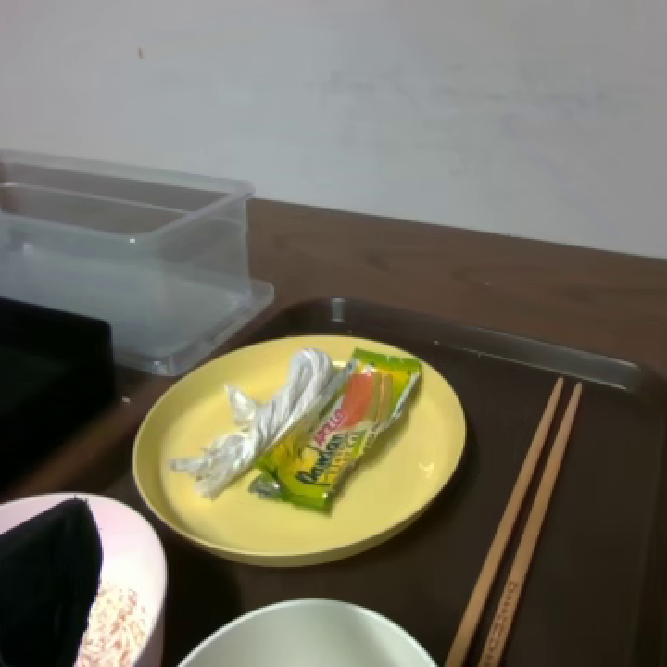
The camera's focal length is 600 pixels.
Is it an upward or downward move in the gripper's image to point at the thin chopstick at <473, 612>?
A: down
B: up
A
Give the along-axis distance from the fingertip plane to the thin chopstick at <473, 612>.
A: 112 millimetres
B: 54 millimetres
A
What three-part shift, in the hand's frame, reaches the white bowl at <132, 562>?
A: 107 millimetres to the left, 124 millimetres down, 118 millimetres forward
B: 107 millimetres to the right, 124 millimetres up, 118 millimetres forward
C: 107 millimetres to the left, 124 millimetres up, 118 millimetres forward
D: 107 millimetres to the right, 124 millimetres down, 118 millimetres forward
A
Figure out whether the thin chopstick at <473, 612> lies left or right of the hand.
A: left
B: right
B
